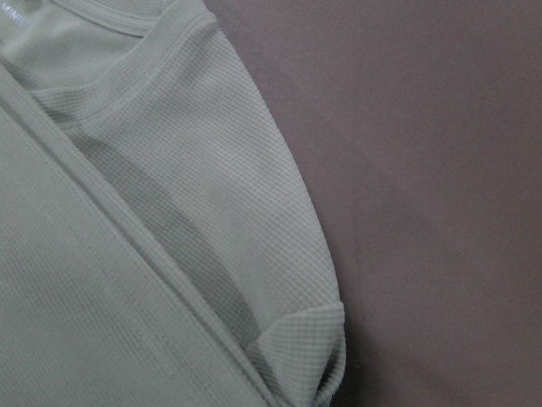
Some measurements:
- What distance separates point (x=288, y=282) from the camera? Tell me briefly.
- Its depth is about 17.1 centimeters.
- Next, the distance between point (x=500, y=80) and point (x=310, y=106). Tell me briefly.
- Roughly 8.5 centimeters.
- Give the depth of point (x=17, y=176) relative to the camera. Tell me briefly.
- Maybe 21.0 centimeters.
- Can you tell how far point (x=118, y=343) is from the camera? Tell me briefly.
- 18.5 centimeters.
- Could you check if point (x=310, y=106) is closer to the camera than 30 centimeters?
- yep
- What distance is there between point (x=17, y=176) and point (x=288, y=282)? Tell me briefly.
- Somewhere around 14.2 centimeters.
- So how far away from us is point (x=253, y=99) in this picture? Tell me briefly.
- 20.9 centimeters, roughly.
